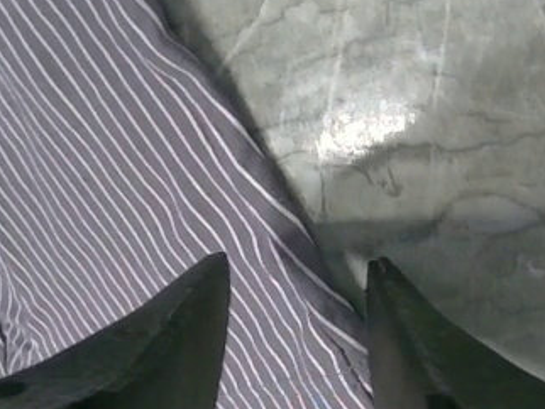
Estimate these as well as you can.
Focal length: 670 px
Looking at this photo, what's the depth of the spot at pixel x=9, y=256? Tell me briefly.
Close to 10.2 in.
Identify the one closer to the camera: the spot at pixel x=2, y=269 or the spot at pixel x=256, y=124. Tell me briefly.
The spot at pixel x=256, y=124, it seems.
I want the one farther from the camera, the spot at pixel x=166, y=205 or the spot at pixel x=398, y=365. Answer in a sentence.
The spot at pixel x=166, y=205 lies farther out.
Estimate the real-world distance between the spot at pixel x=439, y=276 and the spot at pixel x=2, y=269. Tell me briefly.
Looks like 7.4 in.
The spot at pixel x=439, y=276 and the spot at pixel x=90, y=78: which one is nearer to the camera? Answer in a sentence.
The closer one is the spot at pixel x=439, y=276.
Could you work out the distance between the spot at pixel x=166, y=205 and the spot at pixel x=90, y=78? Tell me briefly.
1.6 in or so.
